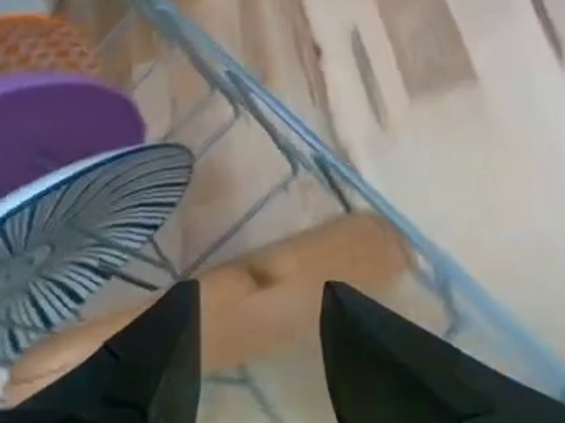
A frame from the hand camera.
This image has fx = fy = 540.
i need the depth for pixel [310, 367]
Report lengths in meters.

0.34

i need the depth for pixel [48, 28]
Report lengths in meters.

0.28

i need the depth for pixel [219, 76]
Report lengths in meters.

0.45

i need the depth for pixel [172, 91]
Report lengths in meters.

0.46

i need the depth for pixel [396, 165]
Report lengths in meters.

0.37

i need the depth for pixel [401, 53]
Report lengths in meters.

0.40

